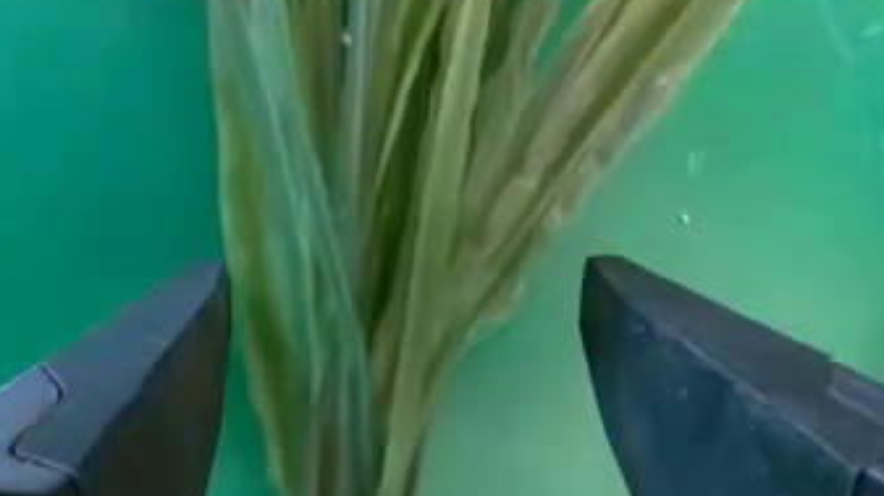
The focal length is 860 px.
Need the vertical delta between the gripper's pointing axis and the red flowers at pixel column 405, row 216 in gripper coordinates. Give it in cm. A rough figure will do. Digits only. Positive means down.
-1
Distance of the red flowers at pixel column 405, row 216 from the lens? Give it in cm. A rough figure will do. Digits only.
11
